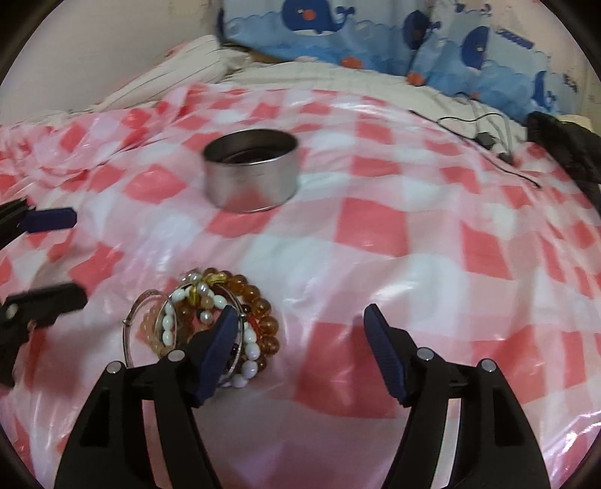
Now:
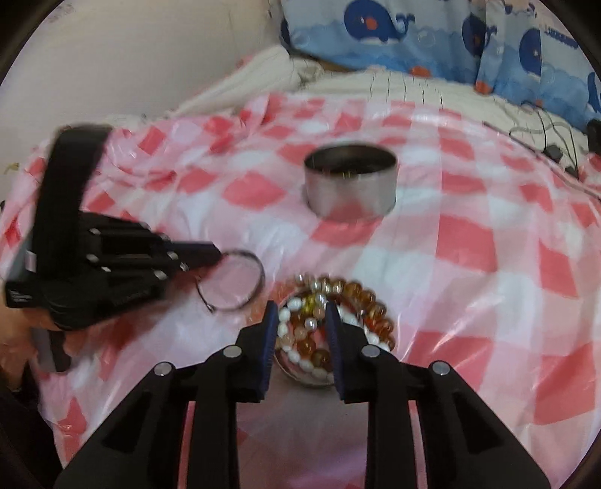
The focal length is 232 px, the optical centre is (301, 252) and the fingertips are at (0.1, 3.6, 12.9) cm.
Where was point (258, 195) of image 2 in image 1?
[159, 188]
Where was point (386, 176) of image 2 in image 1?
[286, 161]
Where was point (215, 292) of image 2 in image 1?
[112, 291]
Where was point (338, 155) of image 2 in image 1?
[240, 142]
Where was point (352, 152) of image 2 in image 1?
[254, 138]
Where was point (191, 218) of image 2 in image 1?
[96, 216]
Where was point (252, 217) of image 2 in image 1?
[150, 212]
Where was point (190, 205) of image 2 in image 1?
[97, 203]
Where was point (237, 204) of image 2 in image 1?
[138, 199]
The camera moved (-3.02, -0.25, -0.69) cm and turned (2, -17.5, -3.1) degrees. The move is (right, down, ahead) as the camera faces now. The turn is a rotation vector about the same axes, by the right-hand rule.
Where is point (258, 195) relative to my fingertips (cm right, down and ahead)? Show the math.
In image 1: (159, 188)
Lens distortion: too large to triangulate
Depth by eye ≈ 24.4 cm
Right of the camera ≈ -4.7 cm
Down from the camera ≈ -6.2 cm
From the fingertips = (right, down, depth) - fingertips = (-4.7, -6.2, 24.4) - (0.1, 3.6, 12.9) = (-4.8, -9.8, 11.5) cm
Would closing now pinch that exact spot? no
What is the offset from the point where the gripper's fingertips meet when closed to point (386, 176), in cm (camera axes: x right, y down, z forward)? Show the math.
In image 1: (286, 161)
Lens distortion: too large to triangulate
Depth by eye ≈ 19.0 cm
Right of the camera ≈ 7.6 cm
Down from the camera ≈ -6.8 cm
From the fingertips = (right, down, depth) - fingertips = (7.6, -6.8, 19.0) - (0.1, 3.6, 12.9) = (7.5, -10.4, 6.1) cm
Would closing now pinch that exact spot? no
